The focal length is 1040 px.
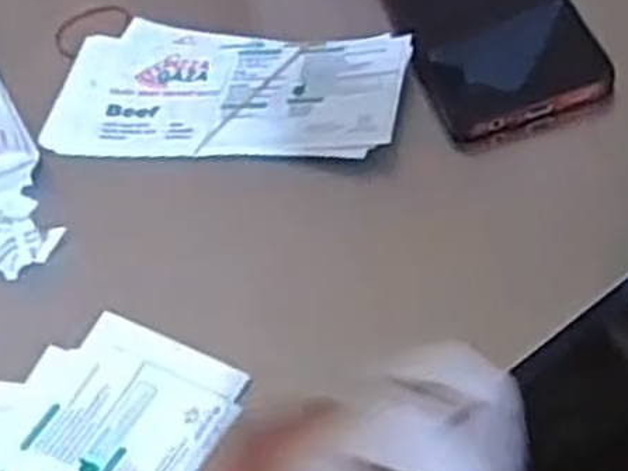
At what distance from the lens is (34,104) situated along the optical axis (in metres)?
0.508

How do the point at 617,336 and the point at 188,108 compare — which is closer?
the point at 188,108

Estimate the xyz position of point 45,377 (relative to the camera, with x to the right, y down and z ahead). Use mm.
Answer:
(-101, 55, 410)

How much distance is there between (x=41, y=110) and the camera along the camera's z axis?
50.4cm

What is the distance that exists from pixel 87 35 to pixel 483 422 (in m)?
0.359

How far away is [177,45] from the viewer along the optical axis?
521 millimetres

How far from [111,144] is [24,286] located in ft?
0.258

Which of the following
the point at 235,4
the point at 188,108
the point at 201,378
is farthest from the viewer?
the point at 235,4

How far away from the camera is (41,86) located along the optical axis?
1.695 feet

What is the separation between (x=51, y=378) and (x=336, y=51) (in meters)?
0.199

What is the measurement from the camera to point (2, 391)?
412 mm

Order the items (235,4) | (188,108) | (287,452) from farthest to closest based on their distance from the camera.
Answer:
(235,4)
(188,108)
(287,452)

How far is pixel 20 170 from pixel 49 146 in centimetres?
1.7

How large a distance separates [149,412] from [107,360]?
0.031m

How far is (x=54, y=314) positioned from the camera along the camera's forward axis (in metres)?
0.438

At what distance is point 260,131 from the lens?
0.472 metres

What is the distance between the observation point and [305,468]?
0.220 metres

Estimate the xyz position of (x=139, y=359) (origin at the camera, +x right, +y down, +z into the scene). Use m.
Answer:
(-0.066, 0.048, 0.407)

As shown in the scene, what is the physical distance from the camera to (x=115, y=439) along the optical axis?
0.387 m

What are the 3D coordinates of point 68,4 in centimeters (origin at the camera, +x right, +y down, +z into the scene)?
(-12.3, -11.6, 56.0)

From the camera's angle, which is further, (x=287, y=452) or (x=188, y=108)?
(x=188, y=108)

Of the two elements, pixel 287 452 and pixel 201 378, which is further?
pixel 201 378

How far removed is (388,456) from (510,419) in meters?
0.040
